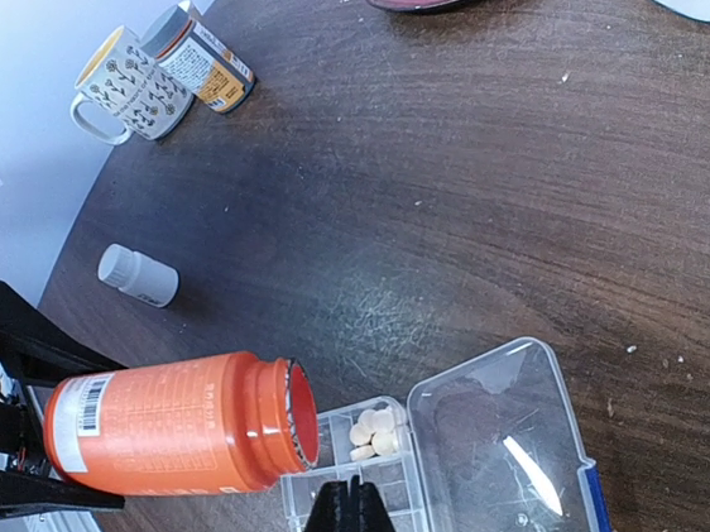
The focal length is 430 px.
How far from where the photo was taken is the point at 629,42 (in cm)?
19.1

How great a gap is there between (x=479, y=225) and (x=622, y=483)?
0.13 meters

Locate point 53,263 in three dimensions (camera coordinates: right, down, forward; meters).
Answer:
(-0.466, -0.005, 0.551)

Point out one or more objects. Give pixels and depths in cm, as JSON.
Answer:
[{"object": "small white bottle", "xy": [138, 274], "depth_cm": 28.4}]

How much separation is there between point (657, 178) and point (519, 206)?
0.230 ft

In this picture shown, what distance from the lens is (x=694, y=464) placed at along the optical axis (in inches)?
4.47

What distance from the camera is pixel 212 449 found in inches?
4.69

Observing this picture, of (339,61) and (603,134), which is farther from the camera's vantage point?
(339,61)

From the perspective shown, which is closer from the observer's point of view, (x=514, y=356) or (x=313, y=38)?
(x=514, y=356)

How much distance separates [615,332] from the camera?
151mm

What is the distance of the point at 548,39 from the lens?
0.22 m

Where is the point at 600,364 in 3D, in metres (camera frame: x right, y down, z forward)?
(0.099, 0.039, 0.150)

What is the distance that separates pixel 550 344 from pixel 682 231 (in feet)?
0.26

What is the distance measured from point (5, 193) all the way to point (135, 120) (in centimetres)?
27.9

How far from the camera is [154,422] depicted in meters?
0.12

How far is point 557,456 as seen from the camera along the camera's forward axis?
0.473 feet

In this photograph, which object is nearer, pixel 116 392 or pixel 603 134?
pixel 116 392

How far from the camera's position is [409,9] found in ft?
0.90
